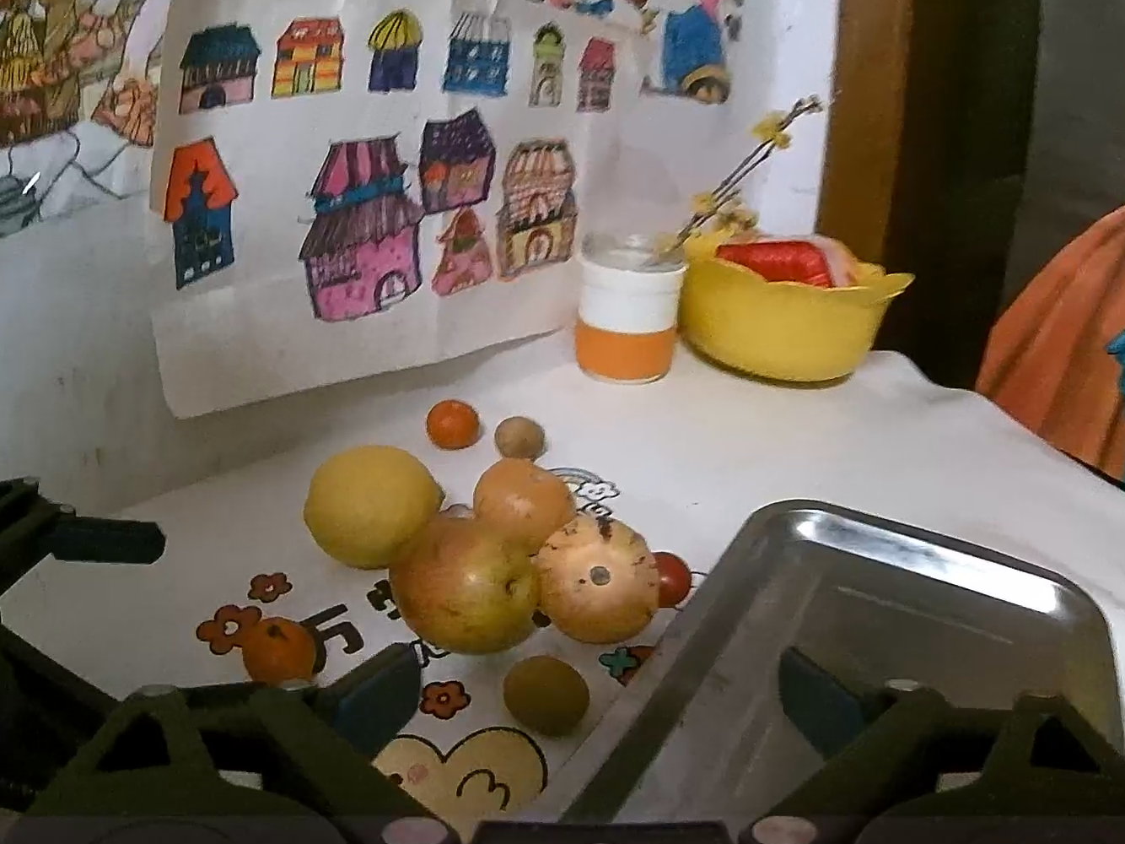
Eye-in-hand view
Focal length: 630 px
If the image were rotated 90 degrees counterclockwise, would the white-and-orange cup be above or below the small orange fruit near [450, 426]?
above
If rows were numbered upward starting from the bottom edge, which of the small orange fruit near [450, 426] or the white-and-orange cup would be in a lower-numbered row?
the small orange fruit
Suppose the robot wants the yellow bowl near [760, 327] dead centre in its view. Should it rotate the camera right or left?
right
